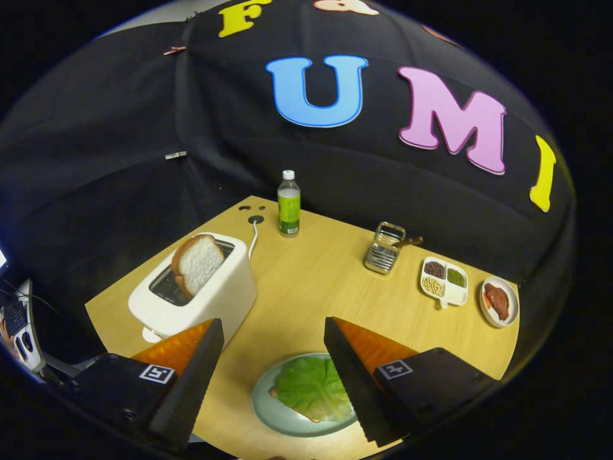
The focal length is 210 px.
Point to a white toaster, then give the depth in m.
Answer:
(199, 294), 0.234 m

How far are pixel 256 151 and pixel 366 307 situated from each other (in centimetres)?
69.6

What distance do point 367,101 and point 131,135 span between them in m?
0.85

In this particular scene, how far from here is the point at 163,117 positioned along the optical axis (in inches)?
23.82

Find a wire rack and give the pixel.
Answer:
[384,248]

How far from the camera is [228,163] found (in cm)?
82.2

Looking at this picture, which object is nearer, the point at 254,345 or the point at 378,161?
the point at 254,345

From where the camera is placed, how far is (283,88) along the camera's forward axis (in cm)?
52.3

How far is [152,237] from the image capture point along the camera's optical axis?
29.83 inches

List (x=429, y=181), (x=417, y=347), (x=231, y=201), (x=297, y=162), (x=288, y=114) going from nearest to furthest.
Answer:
(x=417, y=347)
(x=429, y=181)
(x=288, y=114)
(x=297, y=162)
(x=231, y=201)

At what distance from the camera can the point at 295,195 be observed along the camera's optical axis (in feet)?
1.76

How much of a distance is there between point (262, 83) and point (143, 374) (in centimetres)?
80.4

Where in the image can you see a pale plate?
(269, 409)

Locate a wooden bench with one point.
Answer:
(308, 287)

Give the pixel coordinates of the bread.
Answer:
[301,411]

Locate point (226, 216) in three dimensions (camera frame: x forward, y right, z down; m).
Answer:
(0.716, -0.288, -0.059)

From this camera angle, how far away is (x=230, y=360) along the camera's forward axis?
28.9 cm

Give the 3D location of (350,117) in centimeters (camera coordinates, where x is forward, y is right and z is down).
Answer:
(52.2, 14.1, -37.5)

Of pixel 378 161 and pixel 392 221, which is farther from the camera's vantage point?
pixel 392 221

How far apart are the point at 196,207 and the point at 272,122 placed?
2.005 ft

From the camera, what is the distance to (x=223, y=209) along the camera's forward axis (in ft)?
3.20

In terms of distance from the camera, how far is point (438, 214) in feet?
1.86

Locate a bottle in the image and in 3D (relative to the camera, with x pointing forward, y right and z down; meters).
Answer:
[288,203], at (0.541, -0.045, -0.079)
